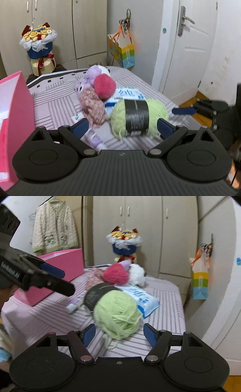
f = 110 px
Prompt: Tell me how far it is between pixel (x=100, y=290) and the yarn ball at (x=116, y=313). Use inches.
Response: around 2.2 in

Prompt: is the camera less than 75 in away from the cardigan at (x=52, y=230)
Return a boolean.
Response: true

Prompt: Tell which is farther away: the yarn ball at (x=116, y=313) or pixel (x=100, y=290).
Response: pixel (x=100, y=290)

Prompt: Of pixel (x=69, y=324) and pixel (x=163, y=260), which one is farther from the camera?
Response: pixel (x=163, y=260)

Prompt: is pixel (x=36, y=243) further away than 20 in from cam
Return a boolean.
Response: true

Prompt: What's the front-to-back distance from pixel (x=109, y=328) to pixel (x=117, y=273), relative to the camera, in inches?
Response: around 3.9 in

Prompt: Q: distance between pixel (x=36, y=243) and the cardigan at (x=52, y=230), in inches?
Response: around 8.6 in

